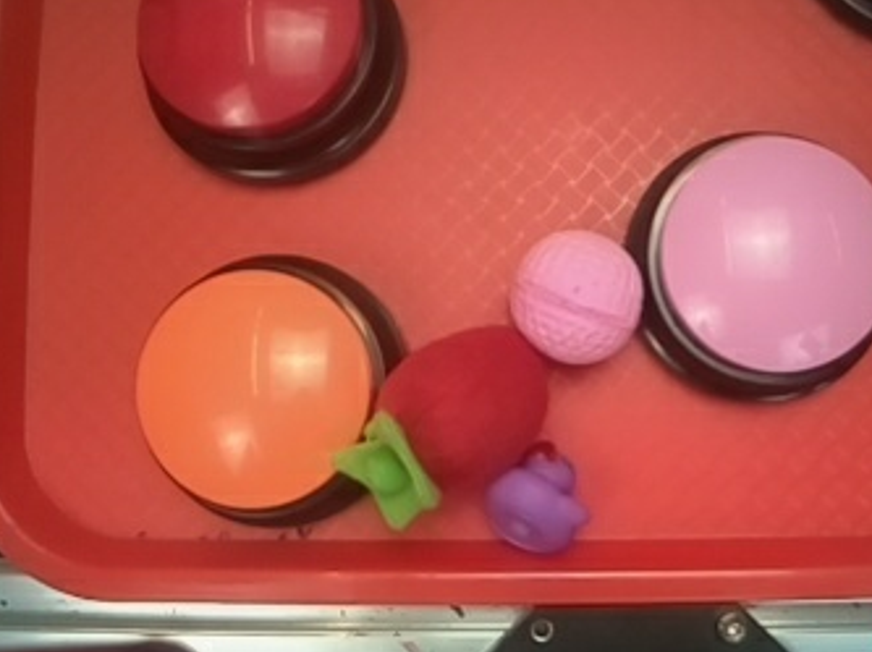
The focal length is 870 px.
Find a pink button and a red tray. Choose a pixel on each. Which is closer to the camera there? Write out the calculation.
Pink button: pixel (773, 257), depth ~ 25.5 cm
Red tray: pixel (556, 27), depth ~ 29.6 cm
Comparison: 25.5 < 29.6
Closer: pink button
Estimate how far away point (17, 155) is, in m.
0.286
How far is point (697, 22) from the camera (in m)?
0.297
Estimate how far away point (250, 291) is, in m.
0.255
